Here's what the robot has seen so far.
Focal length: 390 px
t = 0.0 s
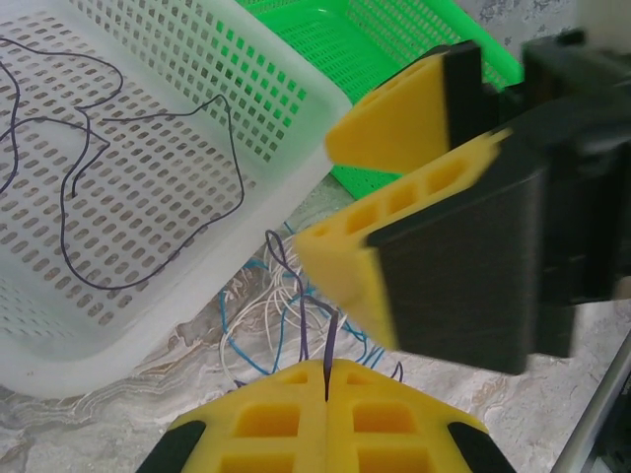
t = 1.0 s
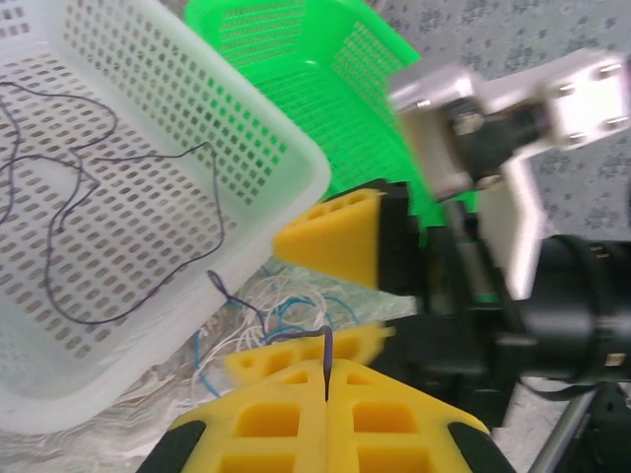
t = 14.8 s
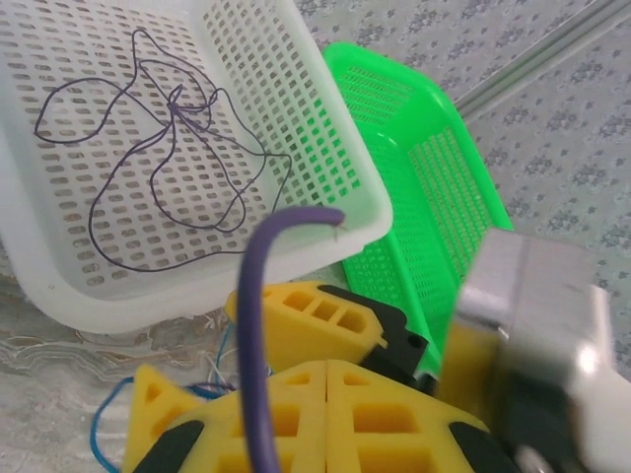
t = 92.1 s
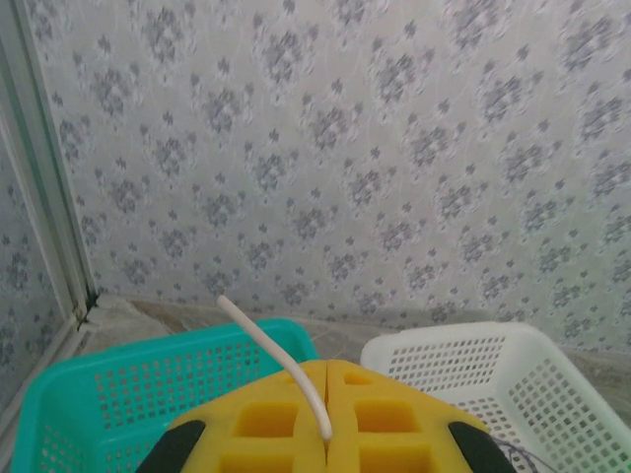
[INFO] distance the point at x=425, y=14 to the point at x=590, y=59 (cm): 18
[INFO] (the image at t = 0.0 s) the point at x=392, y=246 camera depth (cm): 8
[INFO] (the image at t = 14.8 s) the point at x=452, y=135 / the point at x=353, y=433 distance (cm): 54
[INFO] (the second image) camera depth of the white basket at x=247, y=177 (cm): 36
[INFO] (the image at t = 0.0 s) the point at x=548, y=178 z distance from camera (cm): 8
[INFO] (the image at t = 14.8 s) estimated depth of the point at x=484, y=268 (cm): 8
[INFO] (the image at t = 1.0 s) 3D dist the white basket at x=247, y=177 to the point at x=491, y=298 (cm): 27
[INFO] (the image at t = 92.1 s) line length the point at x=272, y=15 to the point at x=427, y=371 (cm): 43
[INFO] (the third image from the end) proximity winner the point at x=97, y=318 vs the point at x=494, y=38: point at x=97, y=318
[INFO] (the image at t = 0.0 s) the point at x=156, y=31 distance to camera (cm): 32
